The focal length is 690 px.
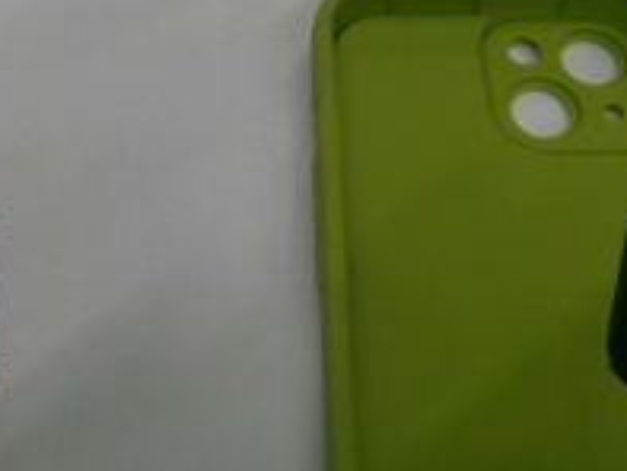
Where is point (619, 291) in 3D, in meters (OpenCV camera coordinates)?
(0.041, 0.007, 0.099)

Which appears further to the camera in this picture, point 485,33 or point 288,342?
point 485,33

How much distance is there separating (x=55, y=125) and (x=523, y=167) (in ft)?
0.320

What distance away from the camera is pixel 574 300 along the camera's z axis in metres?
0.133

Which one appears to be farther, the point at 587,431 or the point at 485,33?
the point at 485,33

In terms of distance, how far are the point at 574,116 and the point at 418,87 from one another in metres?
0.033

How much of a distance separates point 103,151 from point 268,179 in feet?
0.117

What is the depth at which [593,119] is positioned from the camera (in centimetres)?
15.0

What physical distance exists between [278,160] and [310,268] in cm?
2.4

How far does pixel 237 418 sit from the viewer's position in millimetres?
124

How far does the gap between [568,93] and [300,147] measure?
0.191 ft

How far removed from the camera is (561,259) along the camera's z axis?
0.447 ft

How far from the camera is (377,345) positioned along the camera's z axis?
5.03 inches

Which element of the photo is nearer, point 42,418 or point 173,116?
point 42,418

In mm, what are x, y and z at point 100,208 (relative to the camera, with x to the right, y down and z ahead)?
(-44, -6, 137)

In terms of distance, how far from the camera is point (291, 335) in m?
0.130

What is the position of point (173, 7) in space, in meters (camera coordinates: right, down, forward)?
(-0.033, -0.054, 0.157)

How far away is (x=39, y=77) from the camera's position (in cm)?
14.8

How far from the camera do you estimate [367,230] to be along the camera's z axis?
0.445 ft

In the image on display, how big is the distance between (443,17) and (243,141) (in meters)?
0.053

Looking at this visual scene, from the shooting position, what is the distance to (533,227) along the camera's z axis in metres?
0.138
